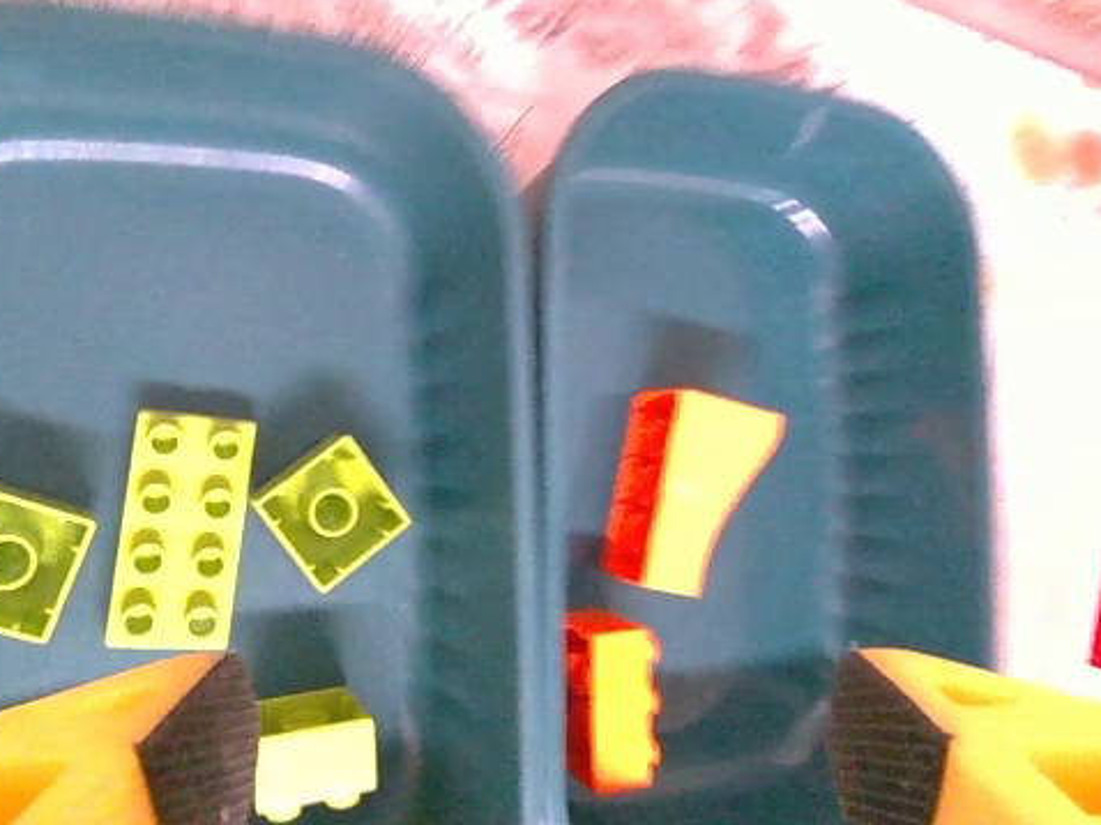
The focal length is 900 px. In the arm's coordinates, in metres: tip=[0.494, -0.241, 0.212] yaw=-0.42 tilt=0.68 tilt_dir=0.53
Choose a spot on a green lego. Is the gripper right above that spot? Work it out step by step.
Green lego: pixel (330, 508)
Going straight down, the gripper lands at: (275, 541)
Offset right in the picture: about 0.016 m
Offset up in the picture: about 0.009 m
Picture right, in the arm's axes = (cos(yaw), sin(yaw)) = (cos(-0.42), sin(-0.42)) = (0.913, -0.408)
Picture up, in the arm's axes = (-sin(yaw), cos(yaw)) = (0.408, 0.913)
Move = offset right * picture right + offset up * picture up = 0.016 * (0.913, -0.408) + 0.009 * (0.408, 0.913) = (0.018, 0.002) m
Goal = tip + move = (0.494, -0.241) + (0.018, 0.002) = (0.512, -0.239) m
Length of the move = sqrt(0.018^2 + 0.002^2) = 0.018 m
Lined up (within 0.02 m)? 0.018 < 0.02, so yes
